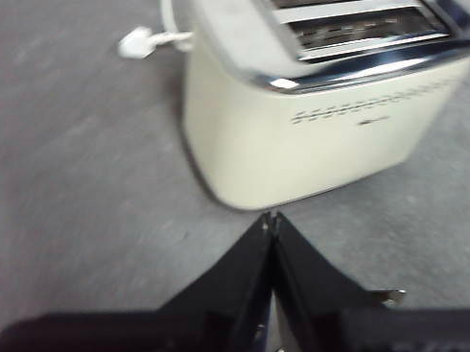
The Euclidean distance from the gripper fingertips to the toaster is 0.197 m.
